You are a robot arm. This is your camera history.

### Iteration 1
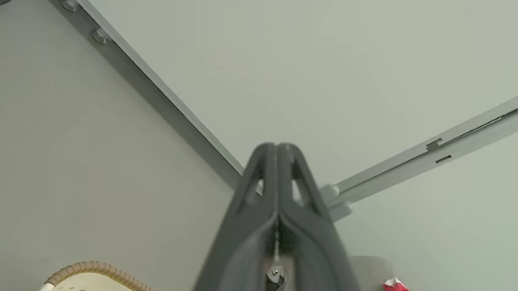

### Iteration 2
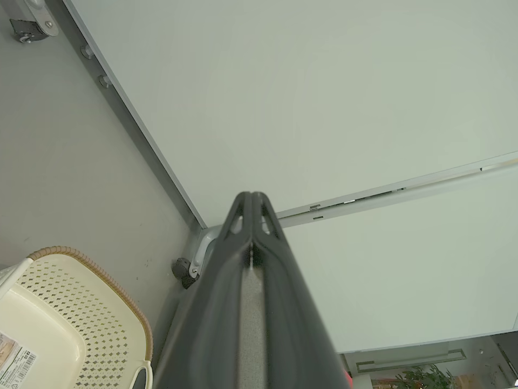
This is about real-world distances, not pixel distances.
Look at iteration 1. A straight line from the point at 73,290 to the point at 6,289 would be 11.2 cm long.
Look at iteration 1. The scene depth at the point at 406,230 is 100.7 cm.
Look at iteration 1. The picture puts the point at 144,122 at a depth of 85.2 cm.
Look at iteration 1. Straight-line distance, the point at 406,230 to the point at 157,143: 65.3 cm.
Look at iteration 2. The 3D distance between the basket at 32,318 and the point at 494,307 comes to 164.6 cm.
